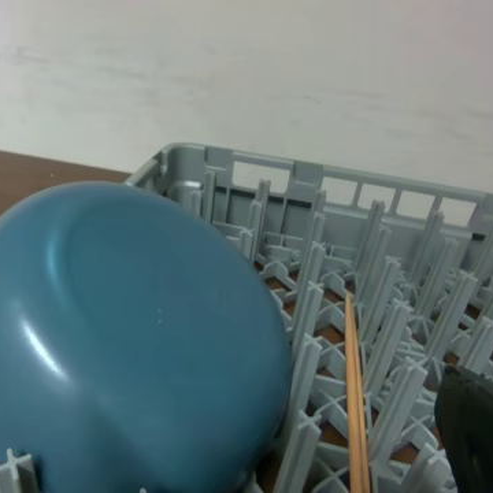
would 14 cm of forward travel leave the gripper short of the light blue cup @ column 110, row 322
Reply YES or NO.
NO
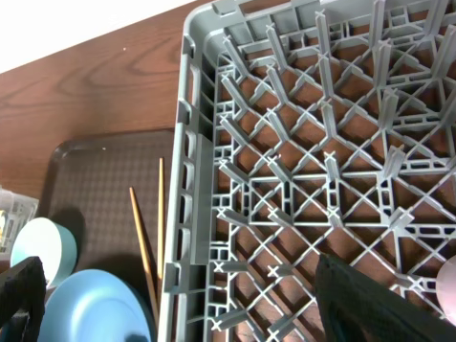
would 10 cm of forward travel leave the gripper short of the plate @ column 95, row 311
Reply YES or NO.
YES
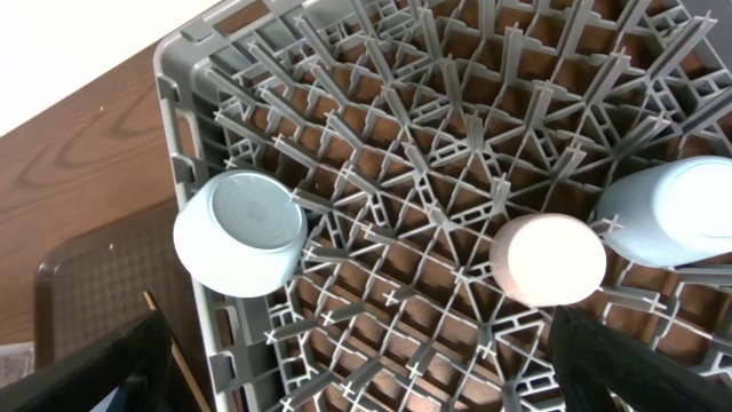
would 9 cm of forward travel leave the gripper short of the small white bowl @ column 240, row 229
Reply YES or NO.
YES
